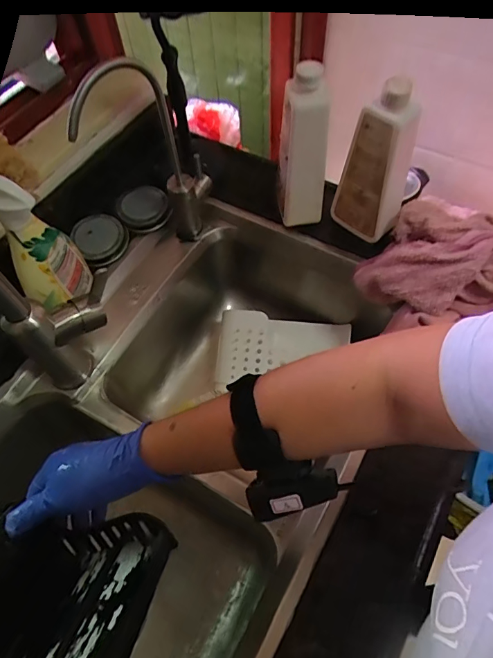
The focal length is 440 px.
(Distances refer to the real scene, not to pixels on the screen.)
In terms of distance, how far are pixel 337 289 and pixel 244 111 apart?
199.1cm

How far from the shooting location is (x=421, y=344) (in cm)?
26.9

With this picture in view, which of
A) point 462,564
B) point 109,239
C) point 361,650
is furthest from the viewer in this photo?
point 109,239

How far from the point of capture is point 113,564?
37.2 cm

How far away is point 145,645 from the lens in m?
0.562

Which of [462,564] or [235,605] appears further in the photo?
[235,605]

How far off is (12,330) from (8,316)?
0.017 m

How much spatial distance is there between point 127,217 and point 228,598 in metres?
0.549

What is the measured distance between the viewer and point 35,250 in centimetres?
48.6

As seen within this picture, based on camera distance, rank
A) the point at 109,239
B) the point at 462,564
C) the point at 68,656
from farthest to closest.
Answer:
the point at 109,239, the point at 68,656, the point at 462,564

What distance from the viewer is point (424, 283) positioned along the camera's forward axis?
51.7 centimetres

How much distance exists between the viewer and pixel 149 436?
345mm

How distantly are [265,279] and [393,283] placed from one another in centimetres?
23.7

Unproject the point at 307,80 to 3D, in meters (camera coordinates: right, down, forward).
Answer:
(0.069, -0.282, 0.498)

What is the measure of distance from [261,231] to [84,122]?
0.292 m

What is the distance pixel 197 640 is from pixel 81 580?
0.906ft

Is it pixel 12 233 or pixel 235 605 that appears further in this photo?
pixel 235 605

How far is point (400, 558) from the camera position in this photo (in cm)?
42.9

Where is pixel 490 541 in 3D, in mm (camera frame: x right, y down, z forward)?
(116, 101, 209)

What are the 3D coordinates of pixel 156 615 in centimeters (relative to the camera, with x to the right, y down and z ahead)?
(-11.9, 37.8, 58.0)

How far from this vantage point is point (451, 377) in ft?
0.788

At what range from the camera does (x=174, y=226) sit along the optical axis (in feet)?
2.213

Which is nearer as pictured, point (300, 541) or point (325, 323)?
point (300, 541)
